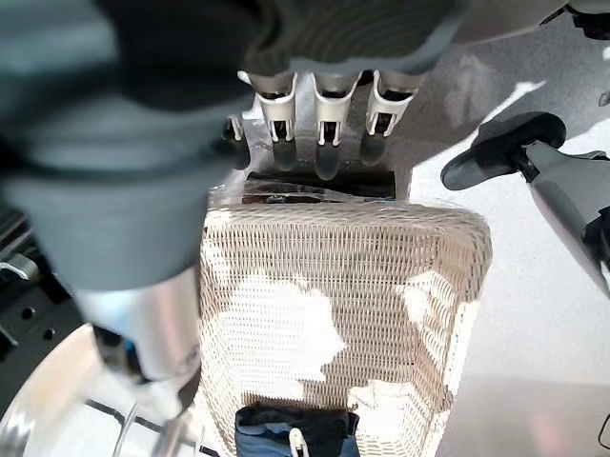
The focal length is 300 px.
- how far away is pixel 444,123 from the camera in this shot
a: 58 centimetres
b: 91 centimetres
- a
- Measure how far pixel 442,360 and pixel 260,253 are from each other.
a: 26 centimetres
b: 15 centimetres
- a
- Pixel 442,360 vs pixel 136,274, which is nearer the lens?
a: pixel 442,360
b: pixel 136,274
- b
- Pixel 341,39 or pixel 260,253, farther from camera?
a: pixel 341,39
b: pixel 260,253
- b
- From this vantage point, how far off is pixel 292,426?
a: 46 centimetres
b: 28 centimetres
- a
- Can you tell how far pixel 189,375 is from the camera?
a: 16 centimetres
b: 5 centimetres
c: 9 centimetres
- c
